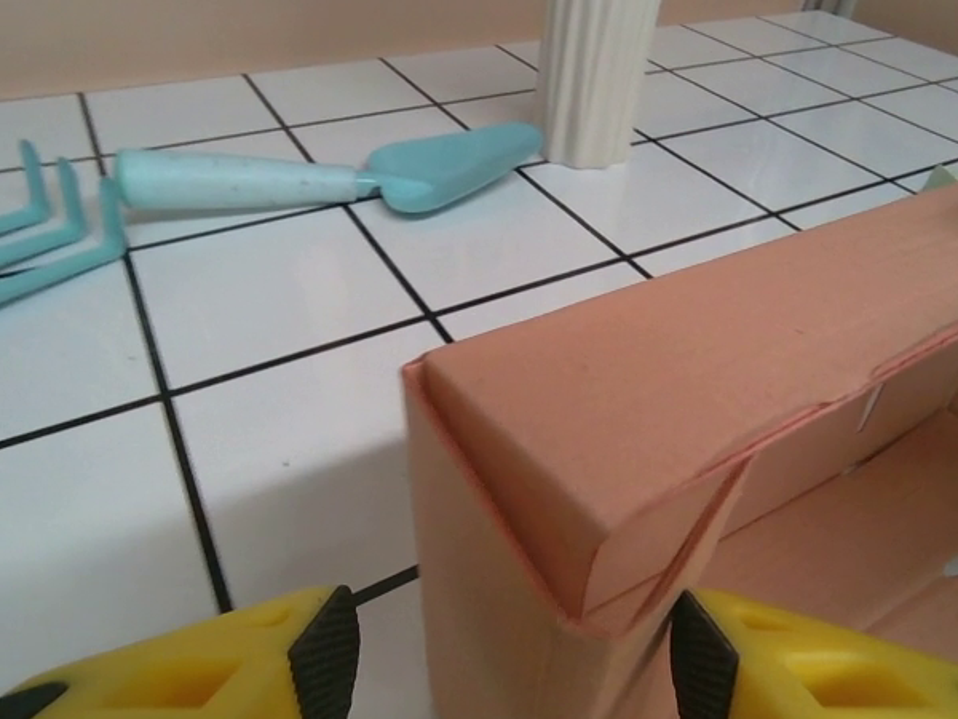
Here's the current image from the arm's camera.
Is the right half of the image free of the teal hand fork seen at (23, 246)?
yes
To check whether a tray fits between them, you run a ruler from the white ribbed vase seen at (594, 48) toward the teal hand fork seen at (23, 246). Which way in the picture does it point, left or right?
left
